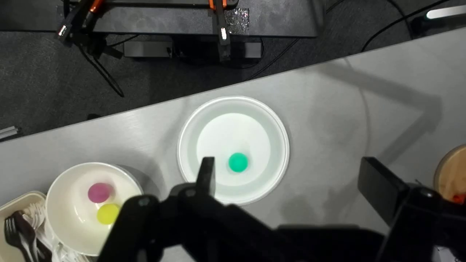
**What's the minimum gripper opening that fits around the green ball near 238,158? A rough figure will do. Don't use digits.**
four centimetres

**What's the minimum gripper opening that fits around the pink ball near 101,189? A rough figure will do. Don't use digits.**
four centimetres

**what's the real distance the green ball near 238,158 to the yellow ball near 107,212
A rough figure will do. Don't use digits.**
twenty-eight centimetres

